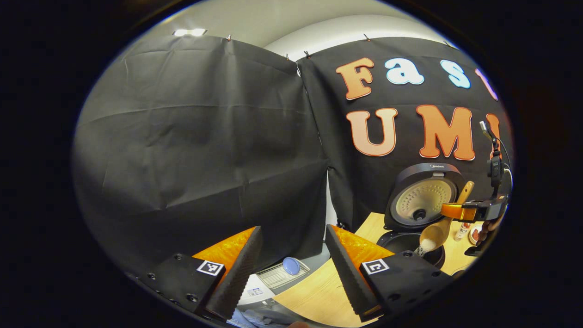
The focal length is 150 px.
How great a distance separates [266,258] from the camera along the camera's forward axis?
826 mm

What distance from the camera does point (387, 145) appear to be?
750mm

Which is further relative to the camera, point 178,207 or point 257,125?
point 257,125

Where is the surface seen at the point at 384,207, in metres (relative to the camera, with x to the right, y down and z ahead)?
(0.649, 0.348, 0.842)

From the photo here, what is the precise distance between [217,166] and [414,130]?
3.200 feet

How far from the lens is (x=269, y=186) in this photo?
2.222 ft

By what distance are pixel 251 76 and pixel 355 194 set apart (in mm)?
1179

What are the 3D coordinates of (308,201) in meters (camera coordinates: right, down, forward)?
(0.115, 0.290, 0.986)

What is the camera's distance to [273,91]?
2.598ft

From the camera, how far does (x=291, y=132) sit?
861mm

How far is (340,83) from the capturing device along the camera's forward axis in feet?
2.906

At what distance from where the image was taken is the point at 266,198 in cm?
66.3

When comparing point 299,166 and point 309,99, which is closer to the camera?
point 299,166

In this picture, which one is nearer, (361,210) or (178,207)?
(178,207)

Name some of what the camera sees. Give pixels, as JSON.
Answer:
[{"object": "open rice cooker", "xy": [413, 239]}]

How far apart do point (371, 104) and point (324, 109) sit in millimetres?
389

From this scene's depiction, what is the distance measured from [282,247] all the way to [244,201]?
0.647 m

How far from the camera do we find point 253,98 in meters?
0.660
